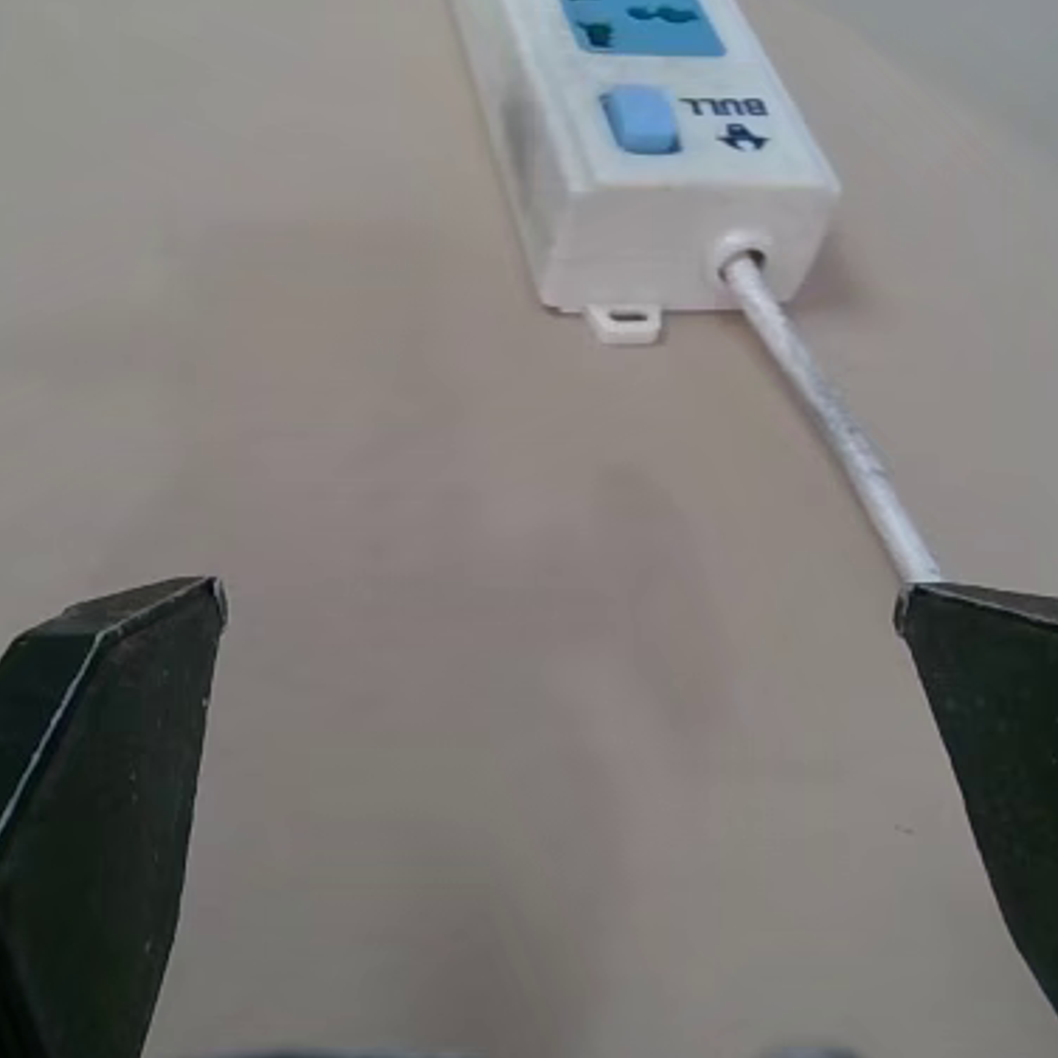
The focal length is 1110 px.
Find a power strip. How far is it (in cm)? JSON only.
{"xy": [662, 161], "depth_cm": 21.4}
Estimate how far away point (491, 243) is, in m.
0.234
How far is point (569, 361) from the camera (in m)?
0.217
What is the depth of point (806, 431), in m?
0.217
